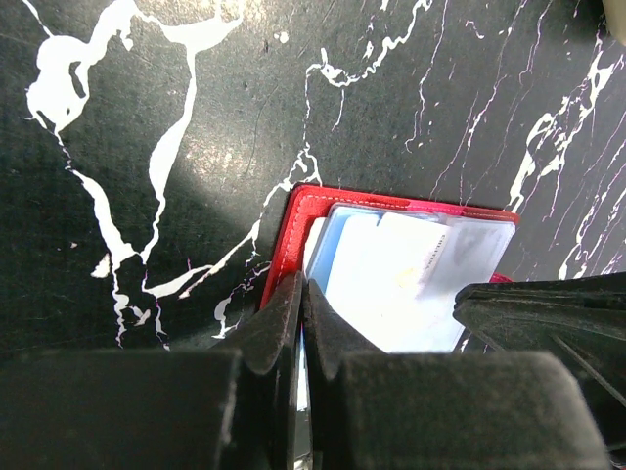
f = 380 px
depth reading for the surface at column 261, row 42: 10 cm
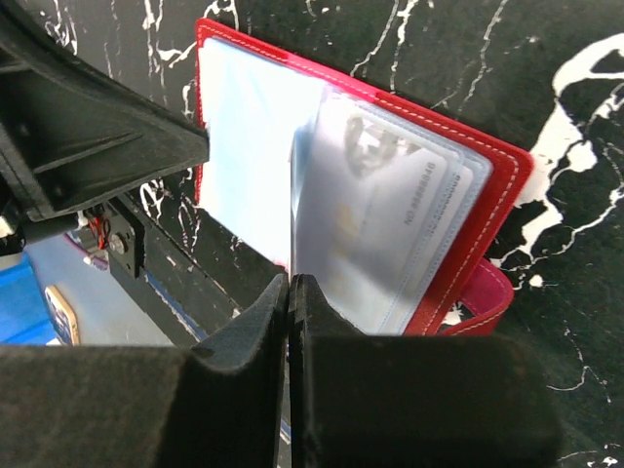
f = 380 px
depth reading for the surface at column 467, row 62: 12 cm
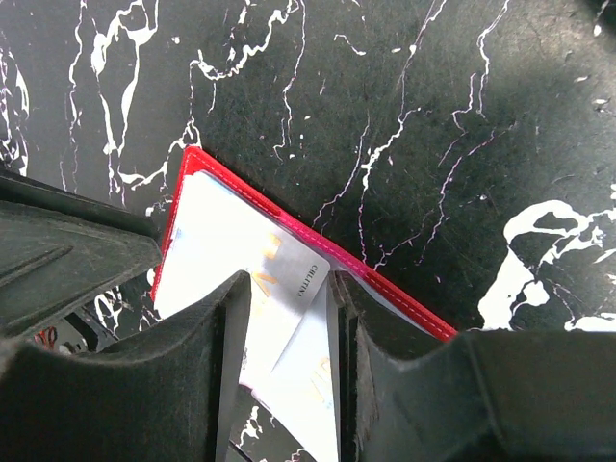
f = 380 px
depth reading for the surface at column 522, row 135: 11 cm
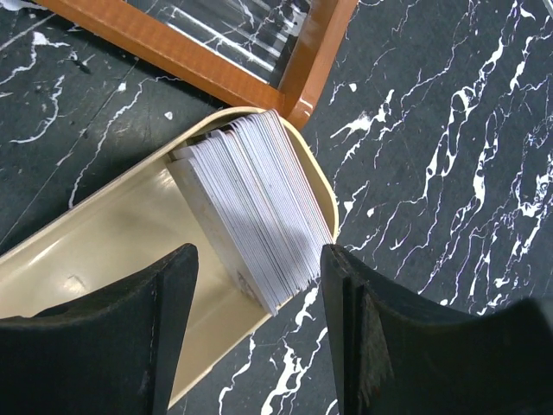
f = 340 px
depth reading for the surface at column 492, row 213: 31 cm
